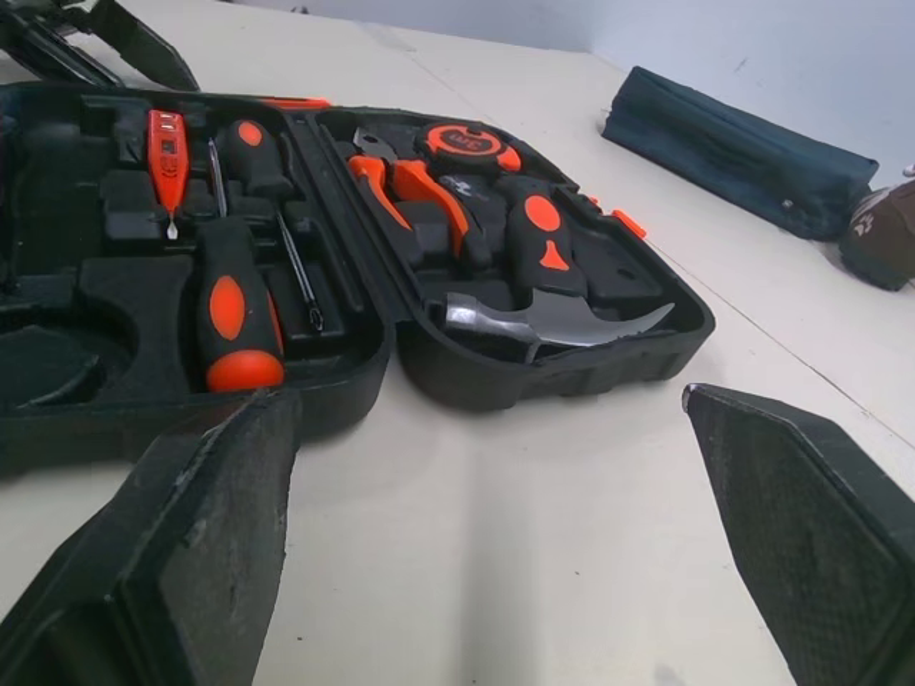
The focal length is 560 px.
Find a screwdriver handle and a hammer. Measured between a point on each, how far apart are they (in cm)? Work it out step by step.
Screwdriver handle: pixel (239, 339), depth: about 17.2 cm
Hammer: pixel (561, 317), depth: about 22.3 cm
Gap across the image: about 10.9 cm
Depth gap = 22.3 - 17.2 = 5.1 cm
Total distance = sqrt(gap across the image^2 + depth gap^2) = sqrt(10.9^2 + 5.1^2) = 12.0 cm
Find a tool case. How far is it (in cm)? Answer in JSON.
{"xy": [100, 293], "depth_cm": 18.0}
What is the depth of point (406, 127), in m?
0.370
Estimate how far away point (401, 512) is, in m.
0.161
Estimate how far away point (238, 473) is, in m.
0.070
